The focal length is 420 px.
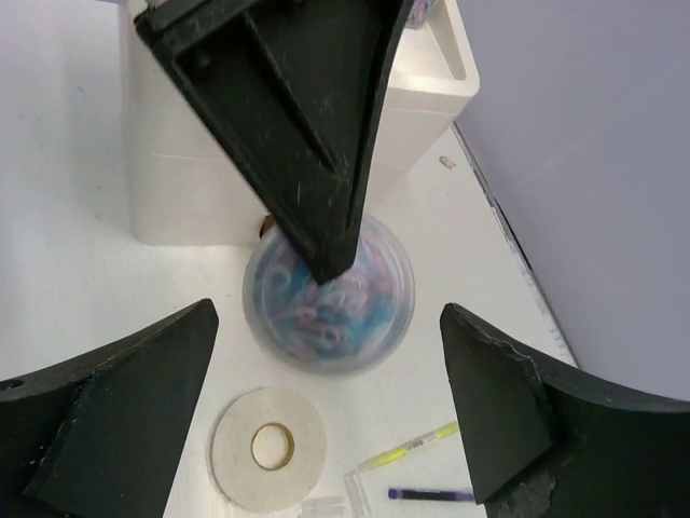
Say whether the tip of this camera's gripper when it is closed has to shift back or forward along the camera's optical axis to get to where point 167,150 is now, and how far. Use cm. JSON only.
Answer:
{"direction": "forward", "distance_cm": 16.8}

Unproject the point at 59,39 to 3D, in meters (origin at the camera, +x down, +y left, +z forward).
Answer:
(-0.272, 0.344, 0.504)

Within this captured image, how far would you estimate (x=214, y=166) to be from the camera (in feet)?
1.137

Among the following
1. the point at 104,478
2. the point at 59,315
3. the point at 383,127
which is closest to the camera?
the point at 104,478

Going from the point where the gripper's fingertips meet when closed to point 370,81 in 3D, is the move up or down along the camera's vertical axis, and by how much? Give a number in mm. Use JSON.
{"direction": "up", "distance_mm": 71}

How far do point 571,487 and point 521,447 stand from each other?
17 millimetres

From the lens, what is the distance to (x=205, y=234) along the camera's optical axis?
1.453 feet

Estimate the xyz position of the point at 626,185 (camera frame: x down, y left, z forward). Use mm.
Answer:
(-107, -377, 559)

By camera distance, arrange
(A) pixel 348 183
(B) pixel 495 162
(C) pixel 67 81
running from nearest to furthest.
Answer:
(A) pixel 348 183 < (C) pixel 67 81 < (B) pixel 495 162

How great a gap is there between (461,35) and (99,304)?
1.362 ft

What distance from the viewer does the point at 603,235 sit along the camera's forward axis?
596 millimetres

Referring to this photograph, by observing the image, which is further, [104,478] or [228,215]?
[228,215]

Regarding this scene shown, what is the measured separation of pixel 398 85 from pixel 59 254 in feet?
1.143

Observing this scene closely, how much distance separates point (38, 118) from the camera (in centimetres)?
45.0

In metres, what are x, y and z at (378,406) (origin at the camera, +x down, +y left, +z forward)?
(0.156, -0.037, 0.468)

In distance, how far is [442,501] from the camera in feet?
1.472

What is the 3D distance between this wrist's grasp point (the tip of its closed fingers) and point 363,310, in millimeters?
14

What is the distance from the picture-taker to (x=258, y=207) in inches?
16.50

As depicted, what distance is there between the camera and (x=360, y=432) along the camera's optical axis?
1.466ft

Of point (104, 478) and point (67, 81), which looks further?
point (67, 81)

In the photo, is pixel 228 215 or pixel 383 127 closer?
pixel 383 127

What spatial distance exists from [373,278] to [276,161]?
50 millimetres

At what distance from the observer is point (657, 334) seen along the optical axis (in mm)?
550

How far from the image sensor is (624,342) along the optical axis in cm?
58.8

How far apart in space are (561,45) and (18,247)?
2.368 ft

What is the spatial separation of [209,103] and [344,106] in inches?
1.51

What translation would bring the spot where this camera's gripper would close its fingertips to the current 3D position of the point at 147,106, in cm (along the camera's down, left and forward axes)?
(-12.3, 12.7, 13.2)
